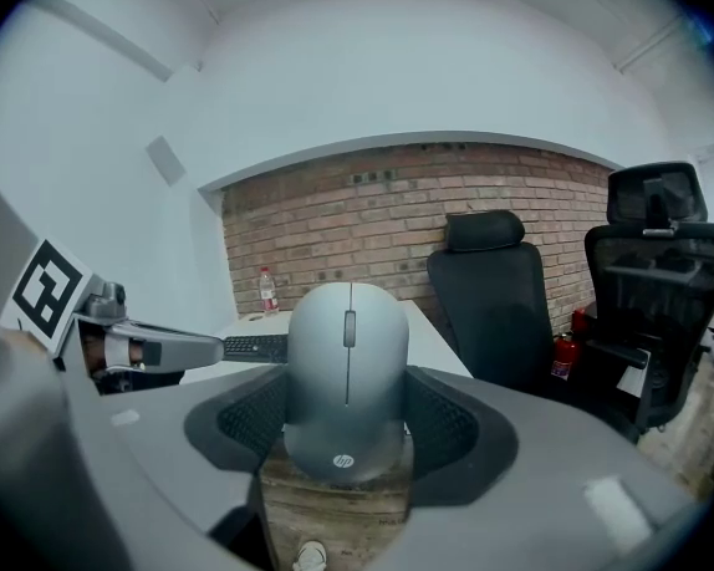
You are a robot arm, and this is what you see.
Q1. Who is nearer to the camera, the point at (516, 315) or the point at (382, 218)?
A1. point at (516, 315)

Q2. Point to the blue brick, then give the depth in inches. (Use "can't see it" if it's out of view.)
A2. can't see it

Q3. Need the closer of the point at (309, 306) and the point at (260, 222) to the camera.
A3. point at (309, 306)

